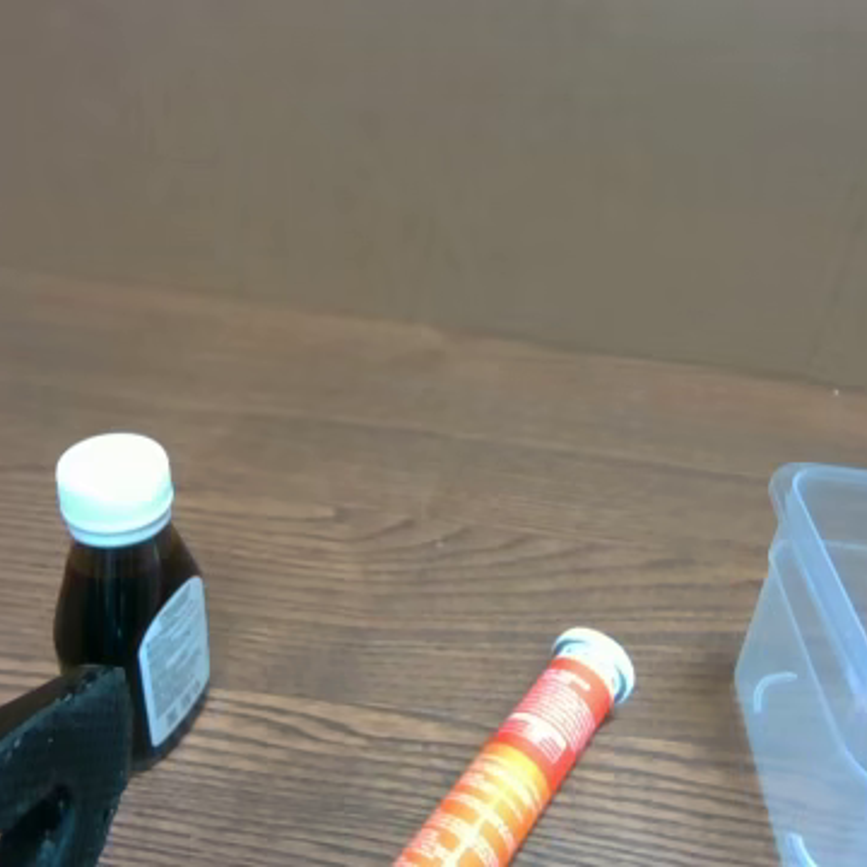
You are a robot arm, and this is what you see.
### Would pushing the white cap at <109, 473> toward the orange tube send it rightward in this image?
[A] yes
[B] no
A

### If something were placed exactly halfway between the white cap at <109, 473> and the orange tube, would it appear to the right of the white cap at <109, 473>?
[A] no
[B] yes
B

### If you scatter-plot the objects' pixel coordinates on matplotlib's default y-up axes without inverting them, which of the white cap at <109, 473> or the orange tube is plotted lower?
[A] the orange tube
[B] the white cap
B

